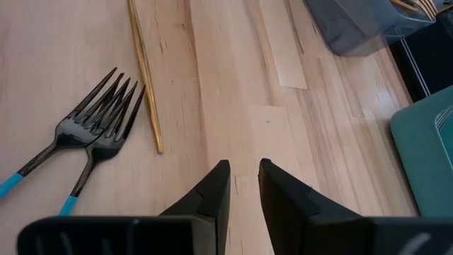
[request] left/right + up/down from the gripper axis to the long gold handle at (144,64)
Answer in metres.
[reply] 0.074 left, then 0.040 up
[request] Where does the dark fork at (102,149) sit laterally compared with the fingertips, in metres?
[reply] 0.087 left
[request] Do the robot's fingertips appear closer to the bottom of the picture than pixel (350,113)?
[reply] yes
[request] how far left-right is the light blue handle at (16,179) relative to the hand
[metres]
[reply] 0.118 left
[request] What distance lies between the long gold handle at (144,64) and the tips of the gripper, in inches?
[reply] 4.8
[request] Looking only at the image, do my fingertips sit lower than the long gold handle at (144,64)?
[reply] yes
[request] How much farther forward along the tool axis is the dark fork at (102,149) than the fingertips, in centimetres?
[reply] 3.3
